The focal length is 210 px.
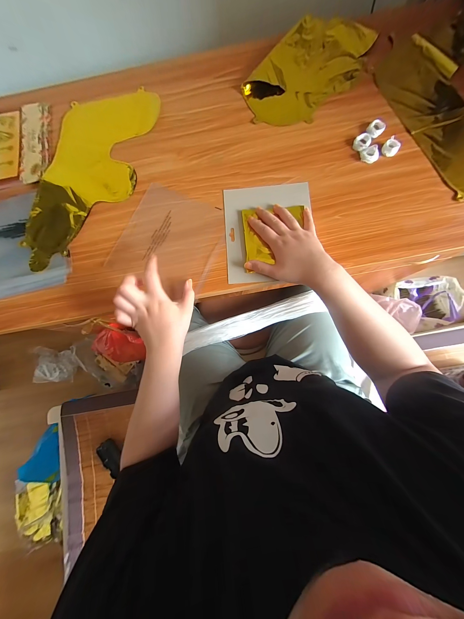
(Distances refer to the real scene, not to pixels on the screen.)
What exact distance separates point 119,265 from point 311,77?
565 mm

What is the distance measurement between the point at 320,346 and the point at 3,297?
67.9cm

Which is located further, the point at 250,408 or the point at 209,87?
the point at 209,87

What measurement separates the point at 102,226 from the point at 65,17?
61.2cm

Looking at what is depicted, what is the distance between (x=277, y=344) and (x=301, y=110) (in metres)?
0.531

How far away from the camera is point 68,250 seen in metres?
0.412

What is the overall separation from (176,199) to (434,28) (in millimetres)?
718

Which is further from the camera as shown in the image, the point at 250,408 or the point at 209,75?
the point at 209,75

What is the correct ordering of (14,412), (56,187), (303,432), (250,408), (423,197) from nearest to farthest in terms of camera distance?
(303,432)
(250,408)
(423,197)
(56,187)
(14,412)

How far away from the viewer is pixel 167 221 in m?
0.416

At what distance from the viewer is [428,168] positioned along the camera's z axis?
15.52 inches

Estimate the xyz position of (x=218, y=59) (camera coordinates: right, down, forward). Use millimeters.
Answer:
(-31, -562, 478)

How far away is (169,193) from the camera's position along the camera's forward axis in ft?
1.395

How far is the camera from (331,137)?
1.377 feet

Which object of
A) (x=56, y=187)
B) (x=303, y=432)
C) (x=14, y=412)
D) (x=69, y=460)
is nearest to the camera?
(x=303, y=432)

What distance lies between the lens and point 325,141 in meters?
0.419

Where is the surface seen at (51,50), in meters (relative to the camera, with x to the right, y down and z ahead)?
(-0.478, -0.687, 0.565)

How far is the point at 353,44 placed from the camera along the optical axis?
0.441 meters

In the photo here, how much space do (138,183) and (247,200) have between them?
0.731 ft

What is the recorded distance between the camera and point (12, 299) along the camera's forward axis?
1.311 ft

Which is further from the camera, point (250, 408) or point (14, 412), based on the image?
point (14, 412)

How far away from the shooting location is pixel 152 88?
470 mm

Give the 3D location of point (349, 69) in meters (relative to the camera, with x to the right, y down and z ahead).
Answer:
(0.247, -0.502, 0.445)
